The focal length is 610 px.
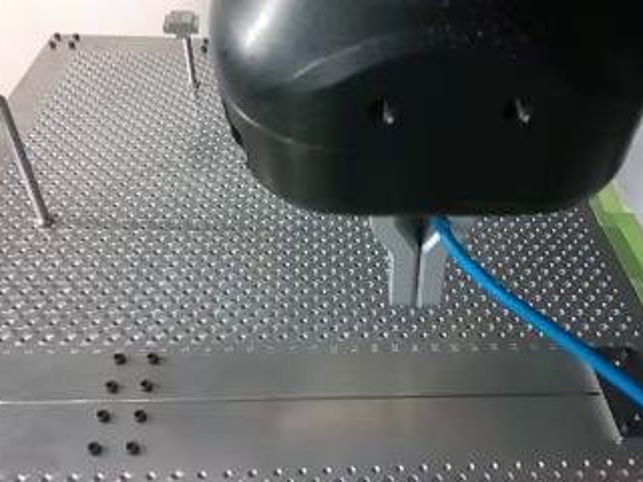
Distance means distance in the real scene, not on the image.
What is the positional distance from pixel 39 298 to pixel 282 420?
0.28m

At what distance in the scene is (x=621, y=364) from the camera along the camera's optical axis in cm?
57.2

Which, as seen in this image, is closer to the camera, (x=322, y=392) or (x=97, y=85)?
(x=322, y=392)

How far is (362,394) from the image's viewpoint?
0.55 m

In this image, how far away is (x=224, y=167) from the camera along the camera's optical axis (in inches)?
31.65

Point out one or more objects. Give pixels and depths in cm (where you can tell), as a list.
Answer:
- blue cable (561,340)
- table (189,250): 69.0 cm

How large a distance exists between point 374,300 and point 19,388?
33.6 cm

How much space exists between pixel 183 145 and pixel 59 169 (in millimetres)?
154

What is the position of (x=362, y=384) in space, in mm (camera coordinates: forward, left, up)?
(560, -38, -133)

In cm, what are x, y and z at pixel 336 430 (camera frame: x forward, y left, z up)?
(52.5, -1.3, -16.4)

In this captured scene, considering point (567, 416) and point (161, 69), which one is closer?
point (567, 416)

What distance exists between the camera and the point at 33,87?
0.94 m

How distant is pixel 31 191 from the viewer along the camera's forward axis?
0.69m

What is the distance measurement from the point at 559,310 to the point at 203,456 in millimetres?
384

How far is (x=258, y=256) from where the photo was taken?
684 mm

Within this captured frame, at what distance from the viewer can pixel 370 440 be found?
517 millimetres

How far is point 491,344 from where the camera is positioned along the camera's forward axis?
0.59 meters

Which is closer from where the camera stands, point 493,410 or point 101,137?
point 493,410
